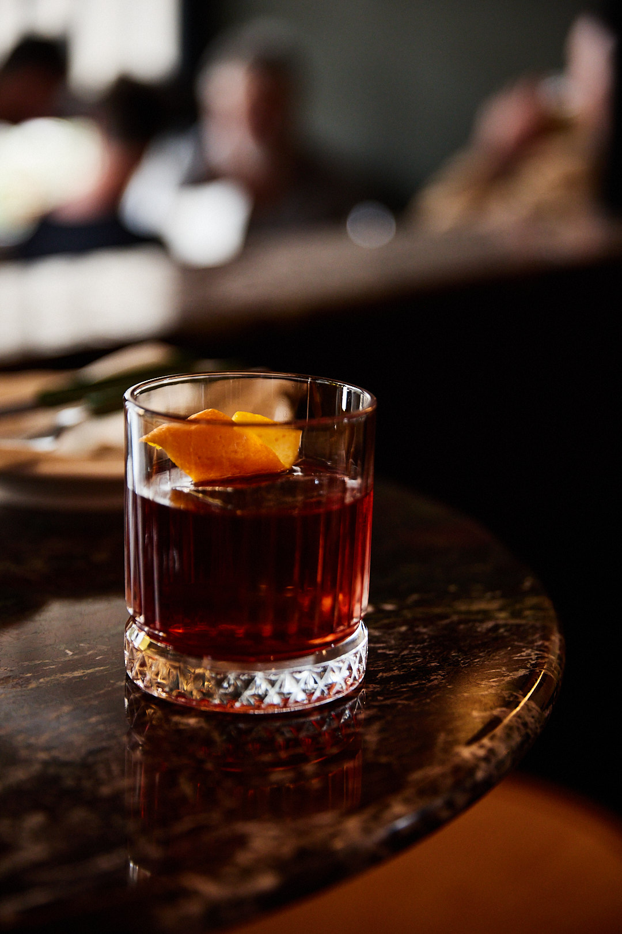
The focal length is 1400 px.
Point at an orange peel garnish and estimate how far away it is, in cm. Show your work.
Location: (227, 444)
Opposite edges: (141, 439), (298, 448)
Apparent size = sqrt((298 - 141)**2 + (448 - 439)**2) = 157 px
Real size ~ 5.2 cm
Distance = focal length * real size / apparent size = 1400 * 5.2 / 157 = 46.4 cm
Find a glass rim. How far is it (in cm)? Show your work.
Location: (246, 376)
Opposite edges: (125, 392), (375, 402)
Apparent size = sqrt((375 - 125)**2 + (402 - 392)**2) = 250 px
Real size ~ 8.8 cm
Distance = focal length * real size / apparent size = 1400 * 8.8 / 250 = 49.3 cm
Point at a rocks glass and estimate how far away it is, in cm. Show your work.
Location: (248, 540)
Opposite edges: (245, 711), (251, 372)
Apparent size = sqrt((251 - 245)**2 + (711 - 372)**2) = 339 px
Real size ~ 11.4 cm
Distance = focal length * real size / apparent size = 1400 * 11.4 / 339 = 47.1 cm
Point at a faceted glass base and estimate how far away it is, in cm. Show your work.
Location: (245, 679)
Opposite edges: (127, 671), (362, 679)
Apparent size = sqrt((362 - 127)**2 + (679 - 671)**2) = 235 px
Real size ~ 7.8 cm
Distance = focal length * real size / apparent size = 1400 * 7.8 / 235 = 46.5 cm
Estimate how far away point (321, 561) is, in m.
0.474
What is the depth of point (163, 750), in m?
0.443
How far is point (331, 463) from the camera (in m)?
0.478
